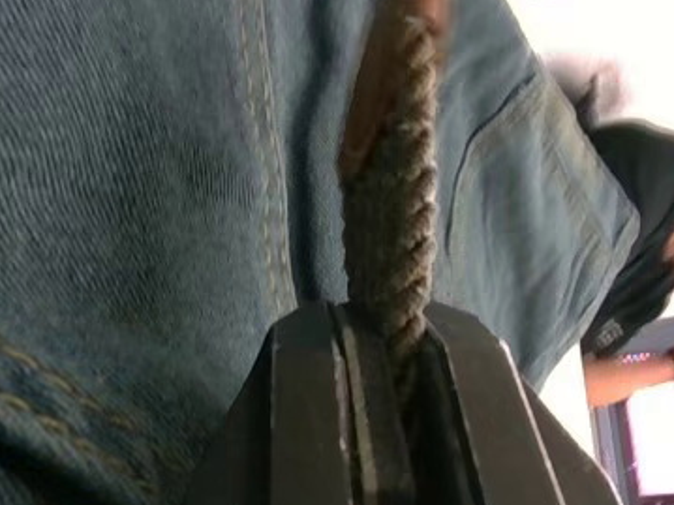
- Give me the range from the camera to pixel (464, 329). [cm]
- From the lens, pixel (464, 329) is about 7.5 centimetres away.
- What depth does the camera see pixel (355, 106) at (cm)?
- Pixel (355, 106) has a depth from the camera of 9.3 centimetres.
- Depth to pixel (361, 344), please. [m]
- From the lens, pixel (361, 344) is about 0.075 metres away.
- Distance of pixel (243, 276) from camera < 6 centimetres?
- No
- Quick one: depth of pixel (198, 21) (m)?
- The camera sees pixel (198, 21) at a depth of 0.123 metres.
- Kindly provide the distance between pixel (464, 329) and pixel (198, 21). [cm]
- From pixel (464, 329) to pixel (198, 21) it is 7.4 centimetres.
